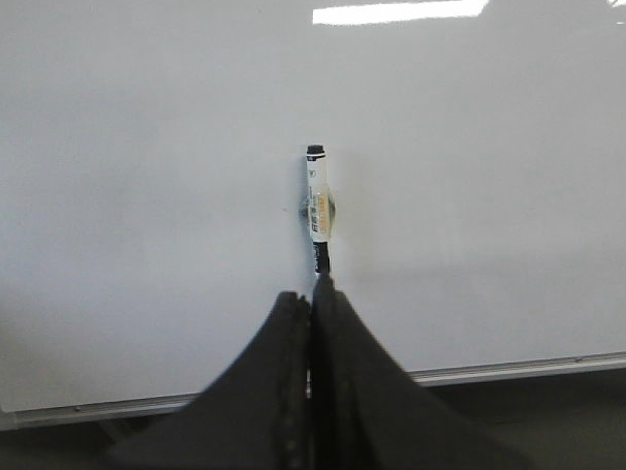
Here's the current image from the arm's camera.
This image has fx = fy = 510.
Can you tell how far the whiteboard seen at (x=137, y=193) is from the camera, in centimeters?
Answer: 42.6 cm
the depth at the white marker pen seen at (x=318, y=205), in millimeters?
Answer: 412 mm
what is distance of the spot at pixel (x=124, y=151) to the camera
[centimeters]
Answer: 41.3 cm
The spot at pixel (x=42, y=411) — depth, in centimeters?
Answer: 49.5 cm
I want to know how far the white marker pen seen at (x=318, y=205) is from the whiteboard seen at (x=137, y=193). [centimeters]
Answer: 15.3 cm
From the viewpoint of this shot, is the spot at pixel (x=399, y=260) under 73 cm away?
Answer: yes
